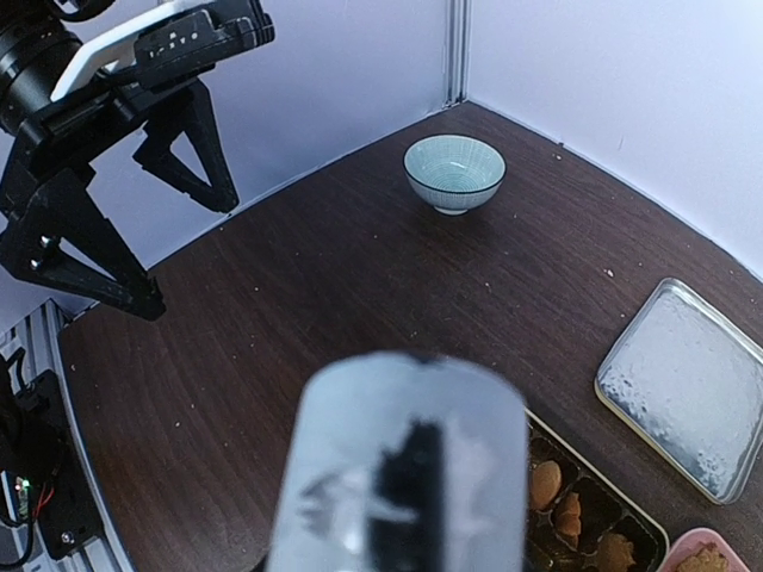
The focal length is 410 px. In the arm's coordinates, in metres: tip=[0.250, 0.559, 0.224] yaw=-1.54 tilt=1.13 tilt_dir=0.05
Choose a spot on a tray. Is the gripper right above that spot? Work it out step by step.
Tray: pixel (680, 375)
Going straight down, the gripper lands at: (406, 548)
Gap right in the picture ≈ 0.266 m
Gap up in the picture ≈ 0.114 m
Picture right, in the arm's axes = (cos(yaw), sin(yaw)) = (cos(-1.54), sin(-1.54)) = (0.031, -1.000)
Picture up, in the arm's axes = (-sin(yaw), cos(yaw)) = (1.000, 0.031)
Move = gap right * picture right + gap up * picture up = 0.266 * (0.031, -1.000) + 0.114 * (1.000, 0.031) = (0.122, -0.262) m
Goal = tip + move = (0.250, 0.559) + (0.122, -0.262) = (0.372, 0.297) m
Distance to move = sqrt(0.122^2 + (-0.262)^2) = 0.289 m
Lined up (within 0.02 m)? 0.289 >= 0.02, so no
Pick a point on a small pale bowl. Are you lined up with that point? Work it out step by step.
Small pale bowl: pixel (454, 172)
Going straight down, the gripper lands at: (406, 548)
Gap right in the picture ≈ 0.072 m
Gap up in the picture ≈ 0.387 m
Picture right, in the arm's axes = (cos(yaw), sin(yaw)) = (cos(-1.54), sin(-1.54)) = (0.031, -1.000)
Picture up, in the arm's axes = (-sin(yaw), cos(yaw)) = (1.000, 0.031)
Move = gap right * picture right + gap up * picture up = 0.072 * (0.031, -1.000) + 0.387 * (1.000, 0.031) = (0.389, -0.060) m
Goal = tip + move = (0.250, 0.559) + (0.389, -0.060) = (0.639, 0.499) m
Distance to move = sqrt(0.389^2 + (-0.060)^2) = 0.394 m
Lined up (within 0.02 m)? 0.394 >= 0.02, so no
